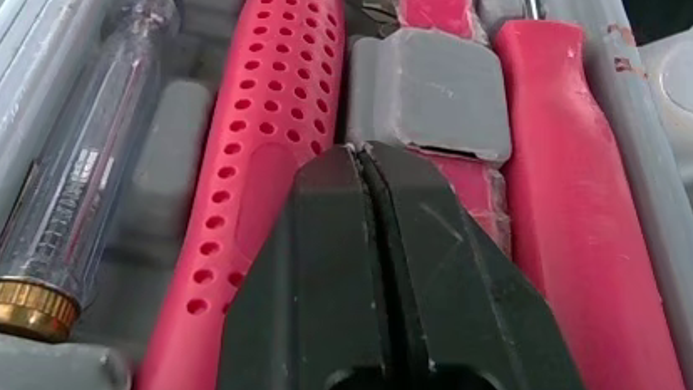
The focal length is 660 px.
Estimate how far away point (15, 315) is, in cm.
8.4
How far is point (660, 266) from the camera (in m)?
0.10
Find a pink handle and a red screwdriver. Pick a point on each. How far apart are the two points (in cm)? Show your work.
Pink handle: pixel (273, 118), depth ≈ 10.7 cm
Red screwdriver: pixel (580, 241), depth ≈ 10.0 cm
Gap across the image ≈ 5.0 cm
Depth gap = 10.7 − 10.0 = 0.7 cm
Distance = √(gap across the image² + depth gap²) = √(5.0² + 0.7²) = 5.0 cm
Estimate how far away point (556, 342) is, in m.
0.06
